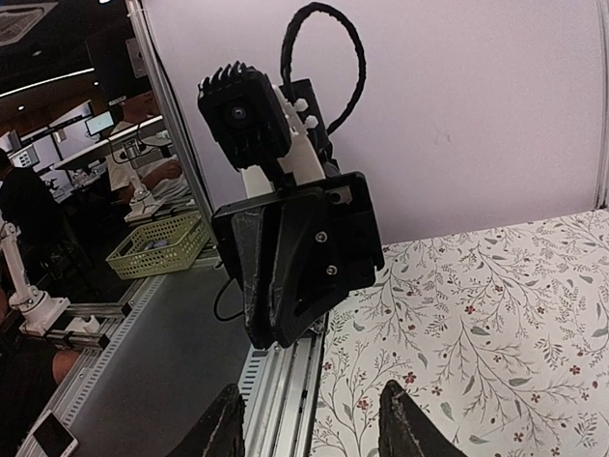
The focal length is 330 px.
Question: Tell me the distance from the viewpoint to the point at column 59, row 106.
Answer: It's about 350.3 cm away.

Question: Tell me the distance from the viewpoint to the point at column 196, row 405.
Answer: It's about 45.8 cm away.

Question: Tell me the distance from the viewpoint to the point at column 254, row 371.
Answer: It's about 50.0 cm away.

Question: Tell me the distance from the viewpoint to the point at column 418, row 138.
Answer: It's about 65.4 cm away.

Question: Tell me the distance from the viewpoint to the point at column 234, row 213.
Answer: It's about 18.8 cm away.

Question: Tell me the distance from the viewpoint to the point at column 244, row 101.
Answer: It's about 15.0 cm away.

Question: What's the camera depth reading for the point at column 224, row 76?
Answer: Looks like 14.3 cm.

